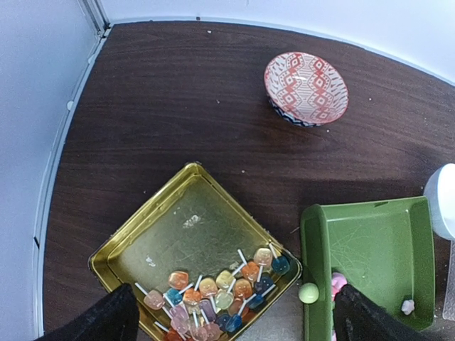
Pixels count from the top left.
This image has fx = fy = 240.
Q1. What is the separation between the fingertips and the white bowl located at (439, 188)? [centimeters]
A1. 33

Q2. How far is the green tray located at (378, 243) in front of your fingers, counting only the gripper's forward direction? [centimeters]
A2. 17

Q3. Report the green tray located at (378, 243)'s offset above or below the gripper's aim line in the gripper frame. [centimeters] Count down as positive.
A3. 12

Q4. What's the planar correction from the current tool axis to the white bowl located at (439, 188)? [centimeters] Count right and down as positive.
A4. [29, 3]

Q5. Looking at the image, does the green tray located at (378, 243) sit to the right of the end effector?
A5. yes

